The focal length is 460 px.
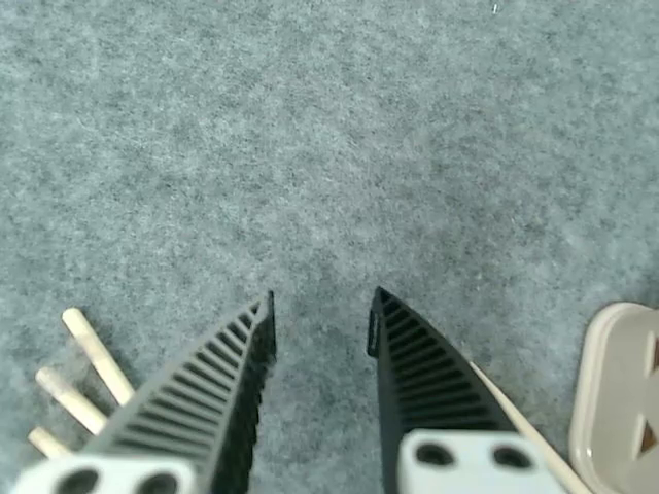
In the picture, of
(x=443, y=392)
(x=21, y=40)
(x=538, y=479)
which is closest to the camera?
(x=538, y=479)

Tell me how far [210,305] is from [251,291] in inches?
0.56

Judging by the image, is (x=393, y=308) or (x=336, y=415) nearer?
(x=393, y=308)

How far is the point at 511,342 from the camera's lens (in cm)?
17.0

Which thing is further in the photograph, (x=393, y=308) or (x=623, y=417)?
(x=623, y=417)

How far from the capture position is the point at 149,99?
169 mm

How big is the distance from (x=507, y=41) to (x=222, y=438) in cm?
19.1

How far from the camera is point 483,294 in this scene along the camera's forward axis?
17.2 cm

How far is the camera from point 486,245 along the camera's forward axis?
17.6cm

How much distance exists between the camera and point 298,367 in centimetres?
15.7

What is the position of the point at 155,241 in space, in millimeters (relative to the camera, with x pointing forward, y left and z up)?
(159, 59, 2)

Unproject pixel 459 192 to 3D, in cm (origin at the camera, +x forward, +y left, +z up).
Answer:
(17.9, -5.0, 2.1)

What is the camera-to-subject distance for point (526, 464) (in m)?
0.072

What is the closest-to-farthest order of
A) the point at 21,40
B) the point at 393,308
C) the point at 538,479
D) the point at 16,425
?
the point at 538,479, the point at 393,308, the point at 16,425, the point at 21,40

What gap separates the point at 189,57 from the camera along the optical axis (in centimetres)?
17.5

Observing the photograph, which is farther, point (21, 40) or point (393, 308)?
point (21, 40)

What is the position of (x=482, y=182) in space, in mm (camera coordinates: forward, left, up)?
(181, -60, 25)

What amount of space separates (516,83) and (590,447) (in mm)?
141

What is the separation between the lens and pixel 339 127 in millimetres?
177

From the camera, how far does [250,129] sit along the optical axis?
172 millimetres

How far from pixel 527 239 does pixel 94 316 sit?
15.7cm

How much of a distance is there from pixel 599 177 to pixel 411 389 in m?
0.147
